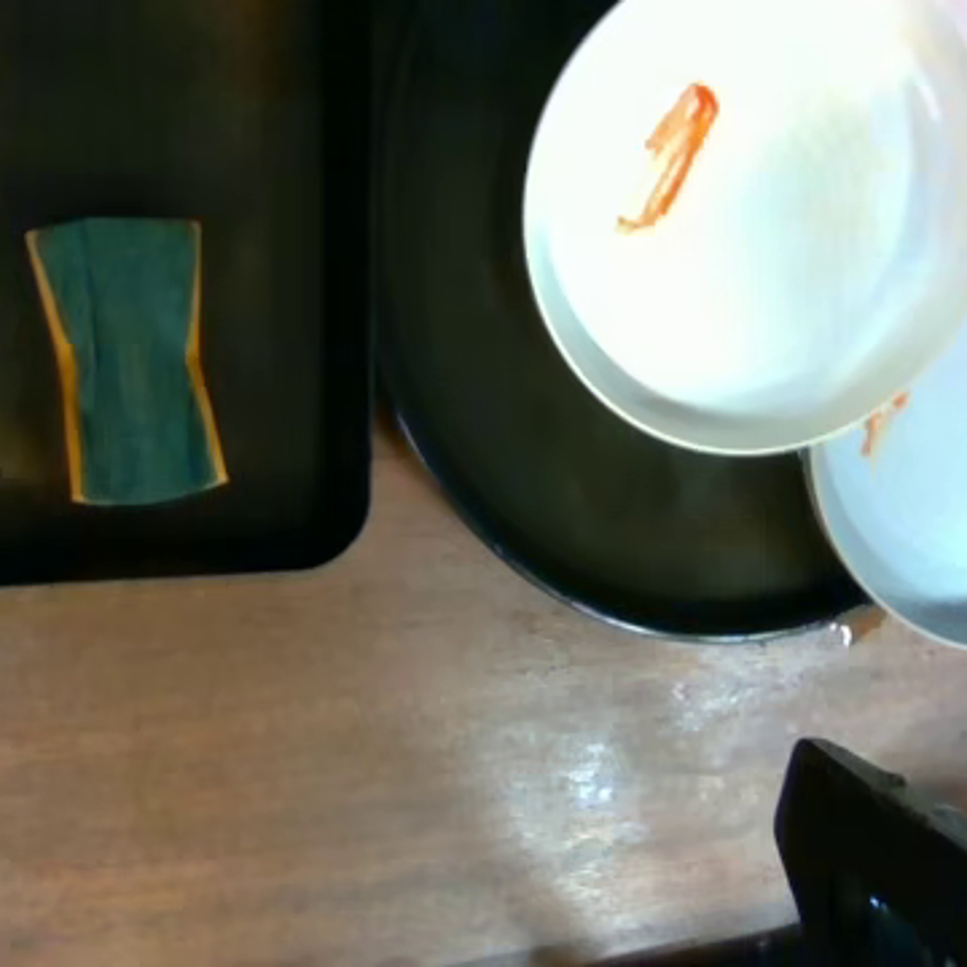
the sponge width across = 45 millimeters
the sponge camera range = 283 millimeters
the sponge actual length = 91 millimeters
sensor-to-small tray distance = 317 millimeters
